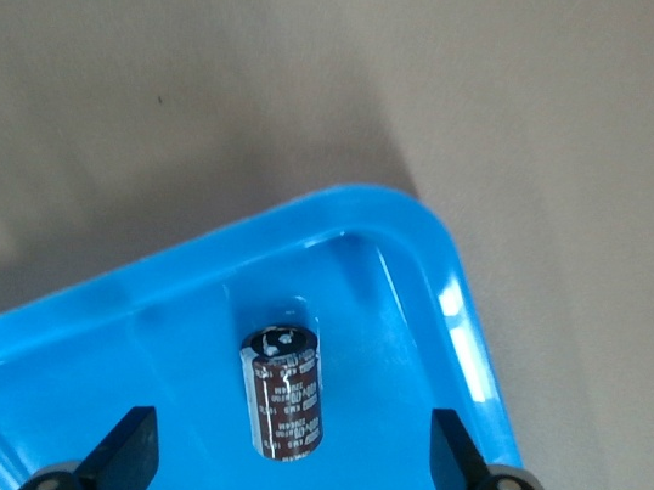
the dark brown capacitor at <286, 393> width across ... 3 centimetres
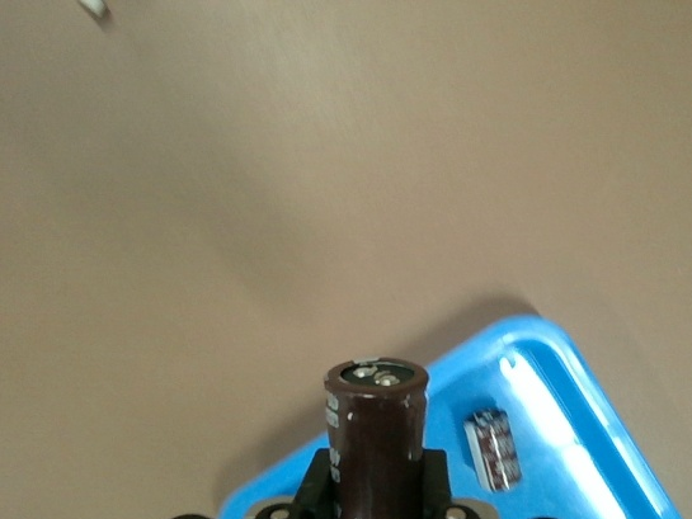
the striped component at <493, 448> width across ... 3 centimetres
